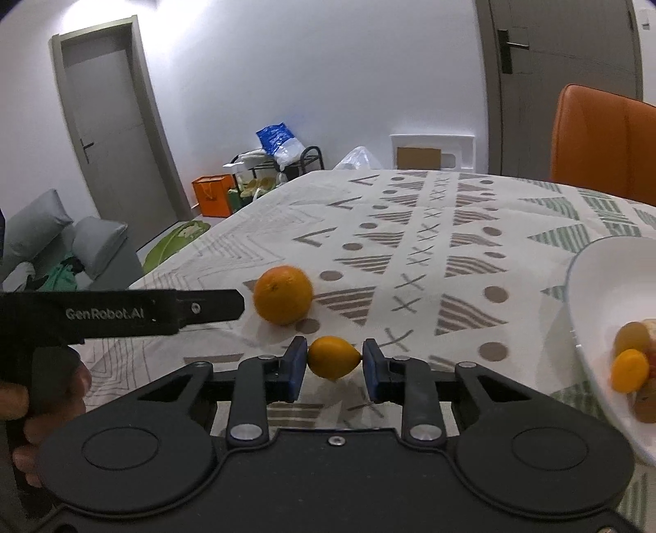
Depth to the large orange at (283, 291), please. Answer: 8.1 inches
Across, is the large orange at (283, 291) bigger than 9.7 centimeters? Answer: No
